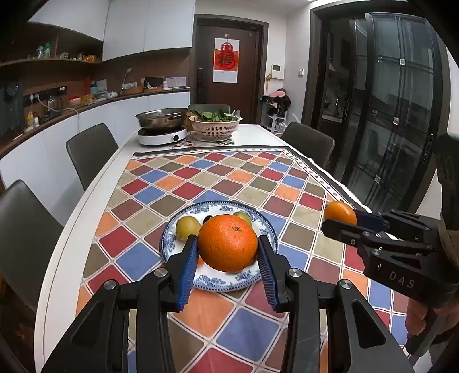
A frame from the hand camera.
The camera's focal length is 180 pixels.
[request] To grasp the large orange, what opening width is needed in cm?
[reply] 3.7 cm.
[request] what depth is the white induction cooker at
Give it in cm.
[reply] 70.4 cm.
[request] Depth estimate for the large orange, please. Give it in cm.
[reply] 9.7 cm.
